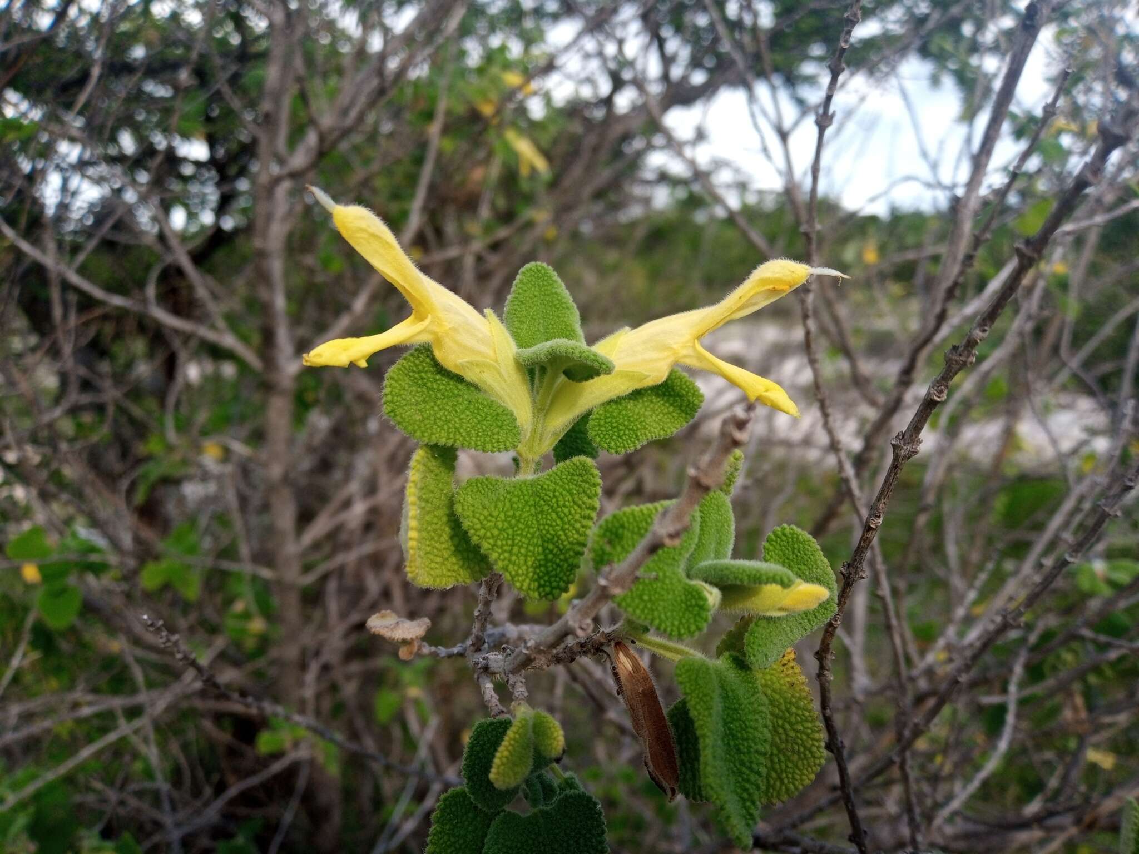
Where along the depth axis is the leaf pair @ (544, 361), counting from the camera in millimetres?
112 mm
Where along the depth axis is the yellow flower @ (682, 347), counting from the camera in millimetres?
118 mm
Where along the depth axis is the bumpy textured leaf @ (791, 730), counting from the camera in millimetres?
113 mm
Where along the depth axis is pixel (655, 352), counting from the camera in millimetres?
118 mm
